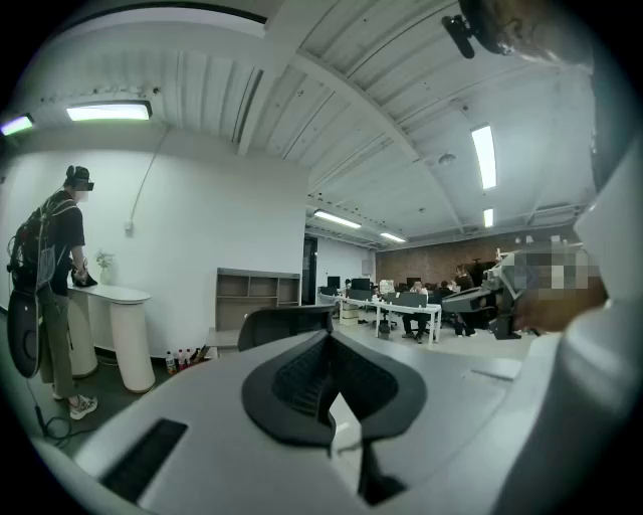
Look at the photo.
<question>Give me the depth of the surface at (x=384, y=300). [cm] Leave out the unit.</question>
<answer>337.3</answer>
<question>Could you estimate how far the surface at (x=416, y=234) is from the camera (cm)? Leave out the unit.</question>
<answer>485.4</answer>
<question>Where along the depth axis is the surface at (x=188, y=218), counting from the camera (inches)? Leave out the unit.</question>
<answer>49.7</answer>
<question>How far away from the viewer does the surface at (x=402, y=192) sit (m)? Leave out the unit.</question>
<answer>2.677</answer>
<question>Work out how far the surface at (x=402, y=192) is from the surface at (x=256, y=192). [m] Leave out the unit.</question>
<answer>2.618</answer>
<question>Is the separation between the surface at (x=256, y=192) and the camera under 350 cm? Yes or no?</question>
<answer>yes</answer>
